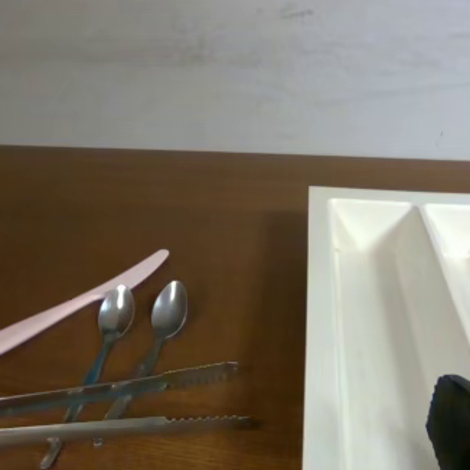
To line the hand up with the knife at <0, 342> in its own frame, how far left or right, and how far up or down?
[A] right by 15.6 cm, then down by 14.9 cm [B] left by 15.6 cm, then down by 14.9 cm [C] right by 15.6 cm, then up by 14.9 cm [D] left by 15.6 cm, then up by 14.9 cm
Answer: B
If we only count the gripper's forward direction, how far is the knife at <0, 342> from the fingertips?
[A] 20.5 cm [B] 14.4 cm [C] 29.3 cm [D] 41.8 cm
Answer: A
